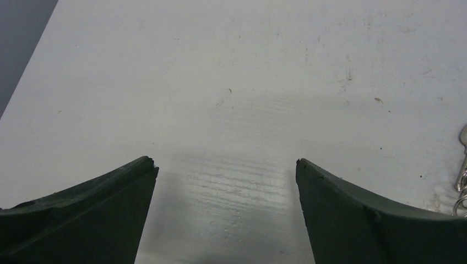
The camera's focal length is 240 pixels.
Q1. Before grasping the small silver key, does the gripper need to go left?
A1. No

